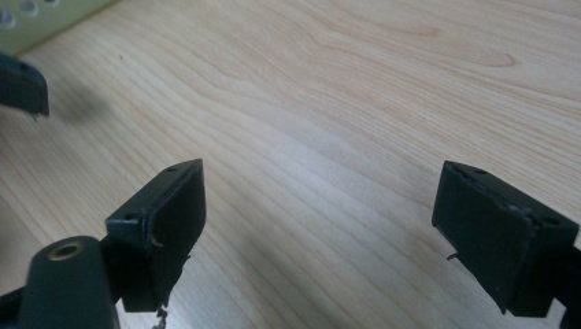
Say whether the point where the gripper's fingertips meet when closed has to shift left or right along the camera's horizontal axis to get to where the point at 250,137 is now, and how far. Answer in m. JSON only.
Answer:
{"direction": "left", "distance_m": 0.028}

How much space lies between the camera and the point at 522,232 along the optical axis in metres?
0.06

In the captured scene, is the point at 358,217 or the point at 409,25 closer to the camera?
the point at 358,217

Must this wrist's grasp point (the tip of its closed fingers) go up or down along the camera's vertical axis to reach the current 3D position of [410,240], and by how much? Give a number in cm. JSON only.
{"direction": "down", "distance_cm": 2.2}

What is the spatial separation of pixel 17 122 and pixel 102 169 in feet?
0.24

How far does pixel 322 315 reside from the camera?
0.10 m

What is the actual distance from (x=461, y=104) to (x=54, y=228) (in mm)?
194

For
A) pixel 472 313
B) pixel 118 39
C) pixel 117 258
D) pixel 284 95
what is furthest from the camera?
pixel 118 39

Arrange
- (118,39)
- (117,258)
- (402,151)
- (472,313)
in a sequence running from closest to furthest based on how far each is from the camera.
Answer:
(117,258)
(472,313)
(402,151)
(118,39)

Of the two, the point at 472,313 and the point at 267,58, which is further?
the point at 267,58

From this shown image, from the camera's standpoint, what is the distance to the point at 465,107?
139 mm

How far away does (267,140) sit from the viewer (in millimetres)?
143

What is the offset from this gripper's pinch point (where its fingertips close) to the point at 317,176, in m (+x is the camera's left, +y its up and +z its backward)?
(-0.003, 0.001, -0.017)

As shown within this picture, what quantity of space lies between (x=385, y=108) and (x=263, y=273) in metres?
0.09

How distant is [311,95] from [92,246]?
0.12 meters

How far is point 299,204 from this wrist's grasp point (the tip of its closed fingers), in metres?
0.02

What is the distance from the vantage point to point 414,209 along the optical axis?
0.384 ft

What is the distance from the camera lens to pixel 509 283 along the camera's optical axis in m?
0.07

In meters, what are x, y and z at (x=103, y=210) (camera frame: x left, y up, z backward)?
(0.084, -0.021, -0.133)

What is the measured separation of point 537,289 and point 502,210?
0.060 feet

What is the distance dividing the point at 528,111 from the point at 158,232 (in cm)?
15.8

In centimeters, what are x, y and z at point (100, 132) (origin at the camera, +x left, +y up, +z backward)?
(10.1, 1.7, -15.8)

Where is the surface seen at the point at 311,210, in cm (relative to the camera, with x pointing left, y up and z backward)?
(-0.9, -1.9, -12.2)

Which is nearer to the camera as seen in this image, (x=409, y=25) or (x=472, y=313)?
(x=472, y=313)

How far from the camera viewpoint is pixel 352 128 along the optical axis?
0.14 metres

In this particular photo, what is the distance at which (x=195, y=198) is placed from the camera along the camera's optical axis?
0.281 ft

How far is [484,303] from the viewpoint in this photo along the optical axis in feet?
0.32
